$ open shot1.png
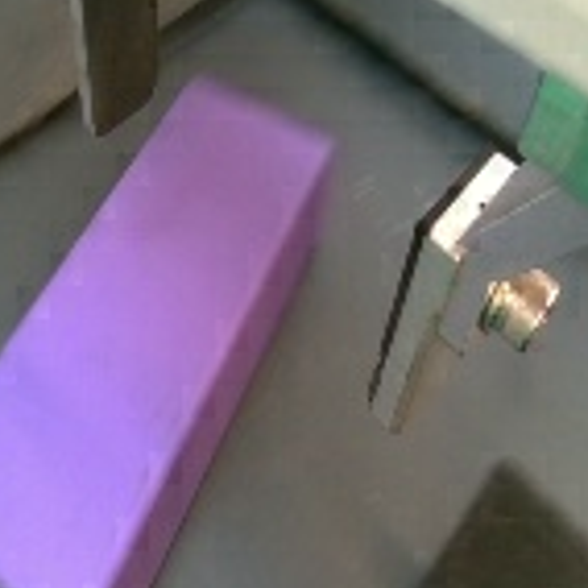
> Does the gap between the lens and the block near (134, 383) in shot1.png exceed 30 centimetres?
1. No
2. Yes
1. No
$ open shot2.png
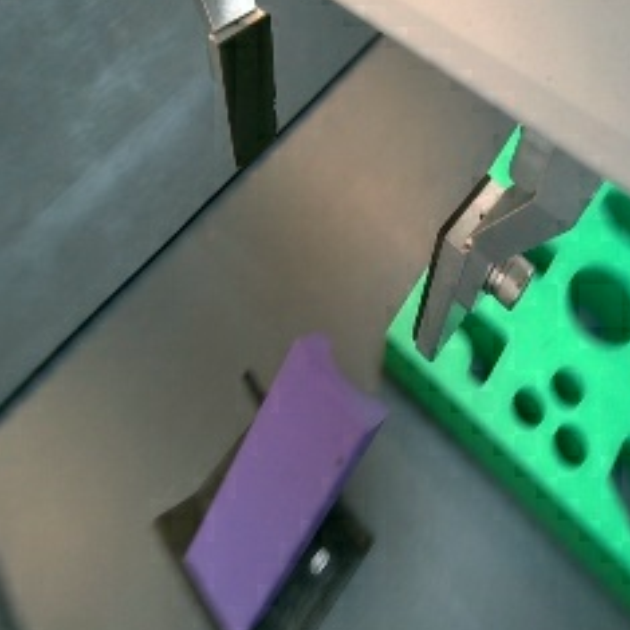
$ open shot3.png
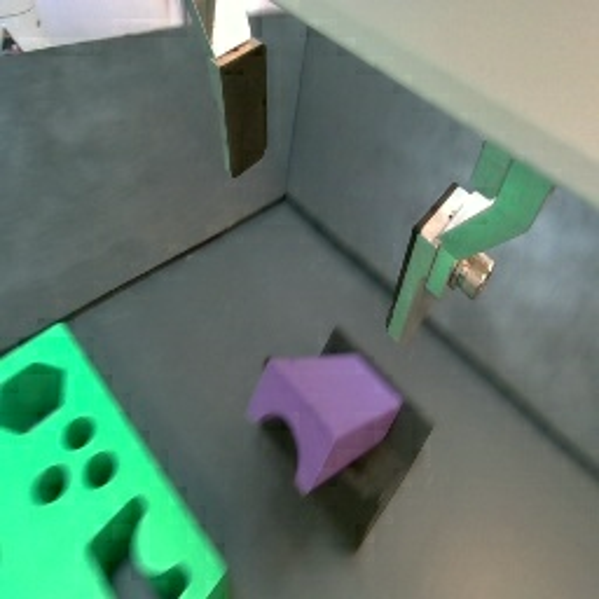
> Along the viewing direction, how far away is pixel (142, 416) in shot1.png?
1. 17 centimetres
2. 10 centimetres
1. 17 centimetres
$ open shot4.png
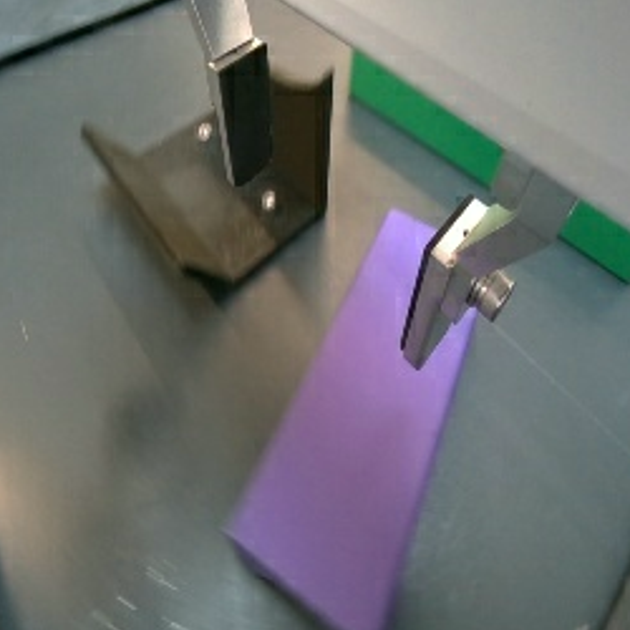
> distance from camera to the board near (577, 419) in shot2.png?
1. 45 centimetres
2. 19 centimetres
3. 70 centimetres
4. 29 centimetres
4. 29 centimetres
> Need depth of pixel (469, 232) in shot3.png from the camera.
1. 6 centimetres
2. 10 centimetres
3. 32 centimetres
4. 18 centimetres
2. 10 centimetres
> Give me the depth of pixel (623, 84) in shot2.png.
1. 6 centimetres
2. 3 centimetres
1. 6 centimetres
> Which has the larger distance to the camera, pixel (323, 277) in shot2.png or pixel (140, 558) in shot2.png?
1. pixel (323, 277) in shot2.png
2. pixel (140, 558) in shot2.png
1. pixel (323, 277) in shot2.png
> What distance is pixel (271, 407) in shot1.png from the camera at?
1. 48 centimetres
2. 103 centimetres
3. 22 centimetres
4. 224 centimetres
3. 22 centimetres
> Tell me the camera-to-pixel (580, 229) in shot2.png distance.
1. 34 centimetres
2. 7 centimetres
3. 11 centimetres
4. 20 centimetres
1. 34 centimetres
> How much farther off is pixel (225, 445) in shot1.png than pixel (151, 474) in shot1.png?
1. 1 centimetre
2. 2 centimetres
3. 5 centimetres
3. 5 centimetres
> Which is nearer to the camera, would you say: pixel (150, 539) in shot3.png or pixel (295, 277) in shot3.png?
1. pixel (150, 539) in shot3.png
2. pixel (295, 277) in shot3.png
1. pixel (150, 539) in shot3.png
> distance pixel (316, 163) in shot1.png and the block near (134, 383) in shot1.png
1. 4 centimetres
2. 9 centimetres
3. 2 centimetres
2. 9 centimetres
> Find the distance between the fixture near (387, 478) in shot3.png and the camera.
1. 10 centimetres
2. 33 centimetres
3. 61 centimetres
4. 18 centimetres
2. 33 centimetres
